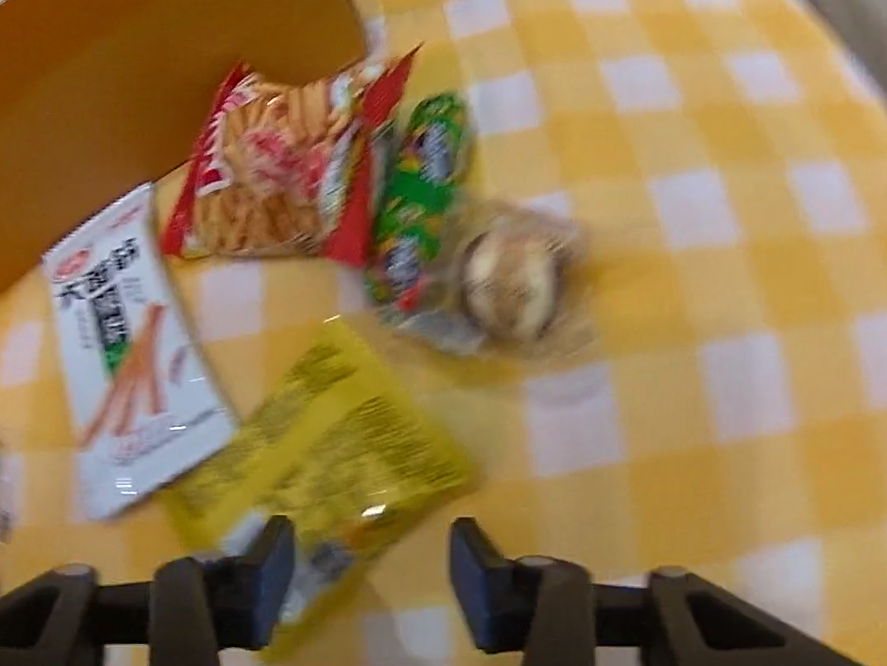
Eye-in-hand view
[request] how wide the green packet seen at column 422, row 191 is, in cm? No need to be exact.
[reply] My estimate is 2cm.
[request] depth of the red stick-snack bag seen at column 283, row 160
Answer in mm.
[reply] Roughly 179mm.
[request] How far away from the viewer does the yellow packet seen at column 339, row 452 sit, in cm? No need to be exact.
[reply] Looks like 18cm.
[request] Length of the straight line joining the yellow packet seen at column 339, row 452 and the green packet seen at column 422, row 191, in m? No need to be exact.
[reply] 0.08m
